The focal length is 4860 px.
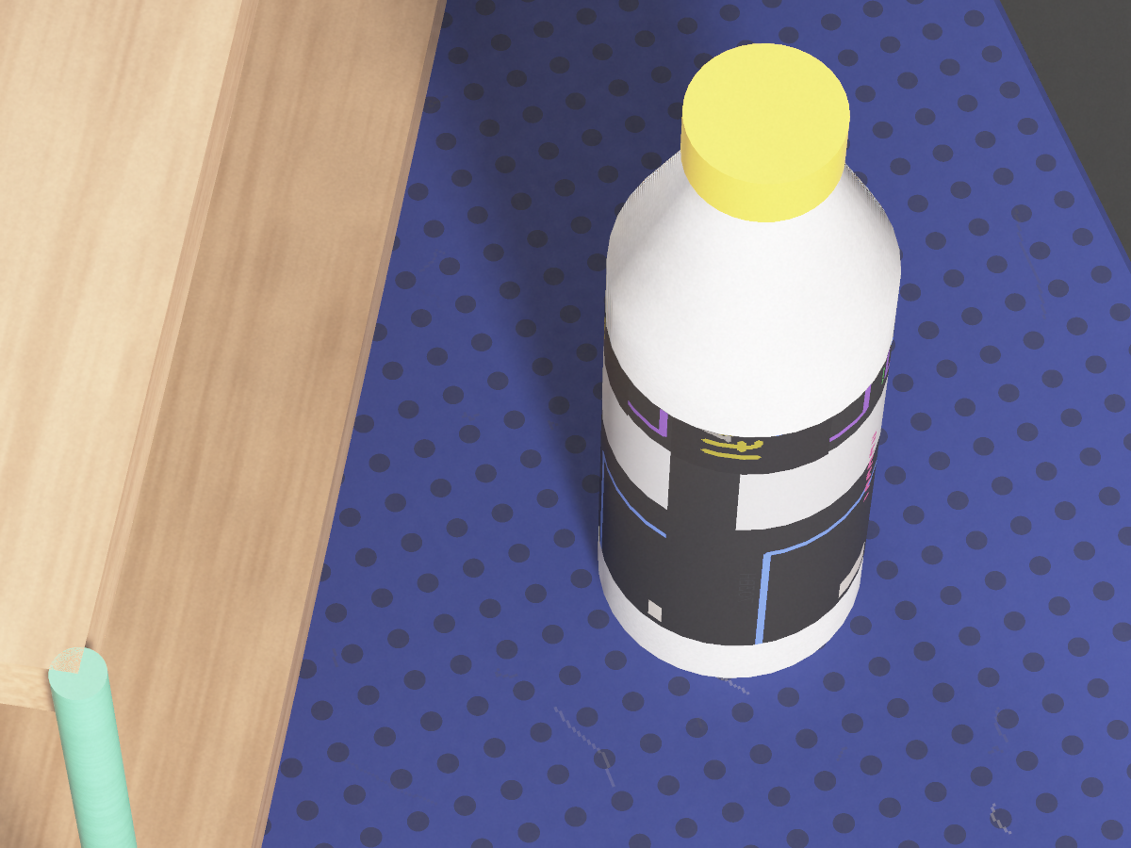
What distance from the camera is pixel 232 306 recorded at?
1.033m

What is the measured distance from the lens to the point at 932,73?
3.546 feet

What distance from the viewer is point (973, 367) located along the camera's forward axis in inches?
41.11

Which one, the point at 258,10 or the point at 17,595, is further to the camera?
the point at 258,10

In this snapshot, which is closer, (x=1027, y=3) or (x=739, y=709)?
(x=739, y=709)

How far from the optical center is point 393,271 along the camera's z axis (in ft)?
3.460

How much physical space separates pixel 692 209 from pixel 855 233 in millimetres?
32

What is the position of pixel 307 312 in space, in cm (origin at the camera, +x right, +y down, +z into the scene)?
(-5.5, -2.4, 103.2)

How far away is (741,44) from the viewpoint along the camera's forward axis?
42.68 inches

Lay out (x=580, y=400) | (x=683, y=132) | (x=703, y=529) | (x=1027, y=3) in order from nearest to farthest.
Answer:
1. (x=683, y=132)
2. (x=703, y=529)
3. (x=580, y=400)
4. (x=1027, y=3)

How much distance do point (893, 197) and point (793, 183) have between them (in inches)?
8.02

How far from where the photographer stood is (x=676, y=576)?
97.4cm

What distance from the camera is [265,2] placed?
1071 mm

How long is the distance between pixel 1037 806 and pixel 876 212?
0.492 ft

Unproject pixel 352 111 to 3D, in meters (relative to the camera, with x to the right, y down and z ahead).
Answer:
(-0.046, -0.068, 1.057)

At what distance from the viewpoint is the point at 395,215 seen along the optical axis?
105.3 centimetres

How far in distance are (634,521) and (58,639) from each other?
0.248 metres
